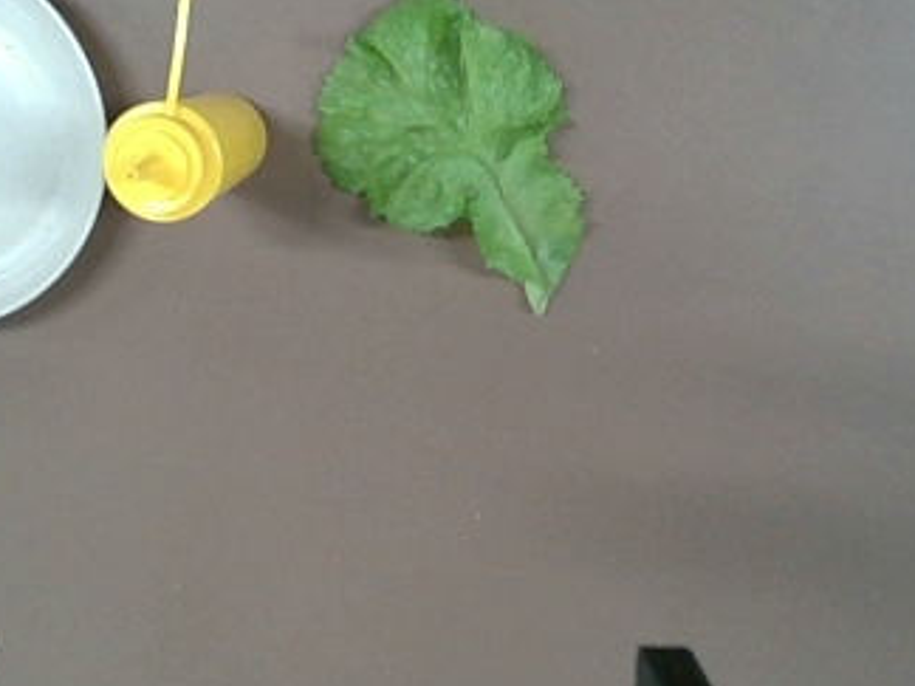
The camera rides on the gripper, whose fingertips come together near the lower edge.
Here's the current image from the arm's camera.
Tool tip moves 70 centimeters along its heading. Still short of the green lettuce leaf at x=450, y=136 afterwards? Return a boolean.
False

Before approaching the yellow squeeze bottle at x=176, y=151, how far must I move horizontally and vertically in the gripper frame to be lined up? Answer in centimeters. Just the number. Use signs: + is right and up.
-7.0, 7.6

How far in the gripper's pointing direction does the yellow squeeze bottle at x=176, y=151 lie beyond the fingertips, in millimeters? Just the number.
262

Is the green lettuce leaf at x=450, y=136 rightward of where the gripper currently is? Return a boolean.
True

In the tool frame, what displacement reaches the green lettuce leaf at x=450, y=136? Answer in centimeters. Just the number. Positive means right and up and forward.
4.1, 8.2, 39.6

